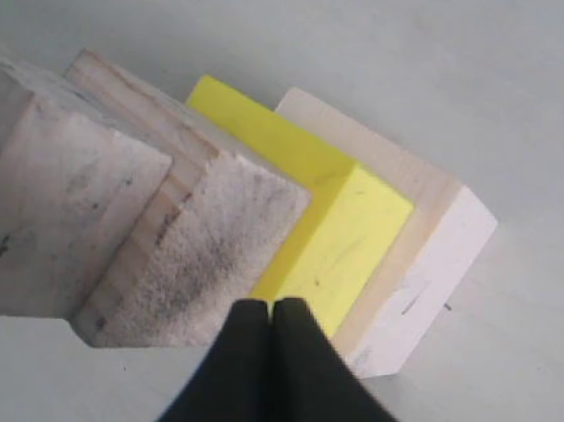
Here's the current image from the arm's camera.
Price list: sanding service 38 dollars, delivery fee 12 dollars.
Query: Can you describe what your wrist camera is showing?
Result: A row of overlapping blocks, one yellow and the others pale, sits on a plain grey surface, with a dark gripper at the bottom edge.
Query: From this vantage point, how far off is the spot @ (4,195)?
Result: around 104 millimetres
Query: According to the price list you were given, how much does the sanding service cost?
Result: 38 dollars
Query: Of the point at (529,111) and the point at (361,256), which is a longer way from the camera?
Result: the point at (529,111)
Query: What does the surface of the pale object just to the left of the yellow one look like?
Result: It looks rough and scuffed, with small dark specks.
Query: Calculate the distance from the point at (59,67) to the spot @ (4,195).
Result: around 350 millimetres
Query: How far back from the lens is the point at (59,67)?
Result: around 424 millimetres
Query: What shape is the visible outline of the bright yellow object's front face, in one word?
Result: Rectangular
